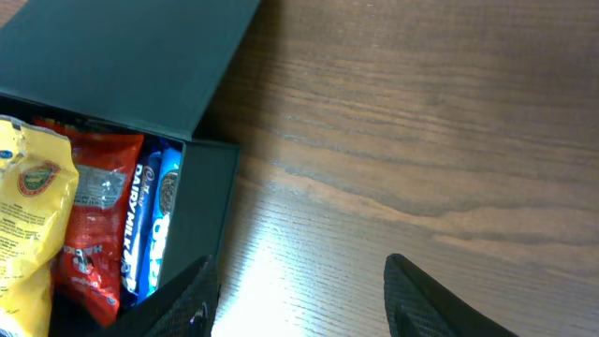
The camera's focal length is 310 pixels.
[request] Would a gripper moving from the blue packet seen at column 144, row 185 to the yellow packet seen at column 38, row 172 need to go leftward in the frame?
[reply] yes
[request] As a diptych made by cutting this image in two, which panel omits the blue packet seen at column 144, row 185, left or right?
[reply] right
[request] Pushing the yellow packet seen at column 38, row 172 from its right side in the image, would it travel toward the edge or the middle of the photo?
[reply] the edge
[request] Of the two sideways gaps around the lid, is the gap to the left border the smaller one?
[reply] yes
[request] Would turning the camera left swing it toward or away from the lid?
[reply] toward
